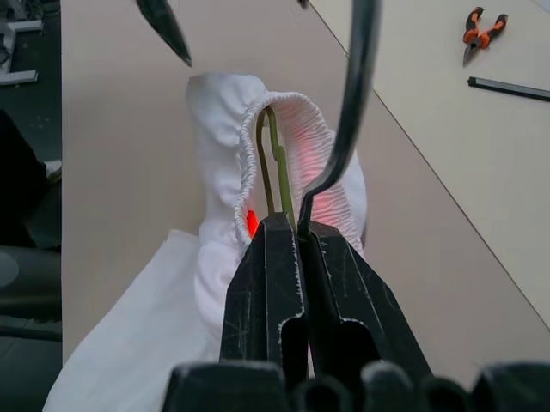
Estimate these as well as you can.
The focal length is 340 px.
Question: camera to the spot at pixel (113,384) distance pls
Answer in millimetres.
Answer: 247 mm.

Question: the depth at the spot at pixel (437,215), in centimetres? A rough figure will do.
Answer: 33 cm.

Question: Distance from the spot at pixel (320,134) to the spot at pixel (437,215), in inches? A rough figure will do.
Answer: 9 in.

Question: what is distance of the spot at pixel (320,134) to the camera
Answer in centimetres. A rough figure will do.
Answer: 15 cm.

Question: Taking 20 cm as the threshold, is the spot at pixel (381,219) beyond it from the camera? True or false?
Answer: True.

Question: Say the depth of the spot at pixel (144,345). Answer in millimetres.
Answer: 262 mm.

